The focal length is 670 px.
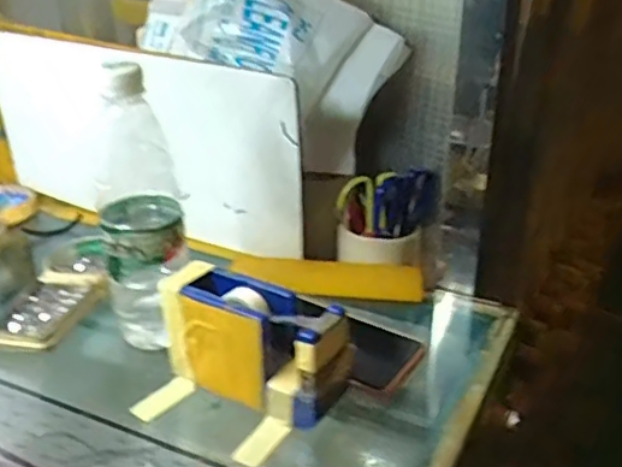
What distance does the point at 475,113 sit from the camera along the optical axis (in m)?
0.58

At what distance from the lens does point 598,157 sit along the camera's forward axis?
0.89 metres

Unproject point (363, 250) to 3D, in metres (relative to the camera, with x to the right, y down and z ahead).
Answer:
(0.053, 0.017, 0.671)

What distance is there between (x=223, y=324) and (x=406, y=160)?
325mm

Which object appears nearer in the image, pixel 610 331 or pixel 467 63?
pixel 467 63

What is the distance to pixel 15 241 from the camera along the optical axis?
737mm

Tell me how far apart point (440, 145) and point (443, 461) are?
0.32m

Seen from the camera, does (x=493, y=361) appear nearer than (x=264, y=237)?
Yes

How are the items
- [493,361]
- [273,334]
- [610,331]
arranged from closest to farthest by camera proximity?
[273,334], [493,361], [610,331]

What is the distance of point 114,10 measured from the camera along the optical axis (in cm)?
90.0

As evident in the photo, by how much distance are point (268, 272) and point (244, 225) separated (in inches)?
2.18

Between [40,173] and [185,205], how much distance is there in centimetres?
25.0

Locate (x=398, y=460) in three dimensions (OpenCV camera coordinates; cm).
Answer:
(9.2, 23.7, 70.2)

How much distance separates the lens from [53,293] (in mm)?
629

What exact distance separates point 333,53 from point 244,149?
0.13 m

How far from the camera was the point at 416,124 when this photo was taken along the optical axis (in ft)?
2.21

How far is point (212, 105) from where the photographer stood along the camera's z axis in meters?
0.65

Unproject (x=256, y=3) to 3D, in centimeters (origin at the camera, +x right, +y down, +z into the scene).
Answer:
(-5.2, -22.0, 64.2)

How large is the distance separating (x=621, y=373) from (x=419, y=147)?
858 millimetres

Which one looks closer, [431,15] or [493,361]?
[493,361]

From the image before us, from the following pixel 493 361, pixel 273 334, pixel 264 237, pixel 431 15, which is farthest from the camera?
pixel 264 237

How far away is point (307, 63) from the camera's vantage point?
25.29 inches

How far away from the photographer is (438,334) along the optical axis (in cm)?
66.1
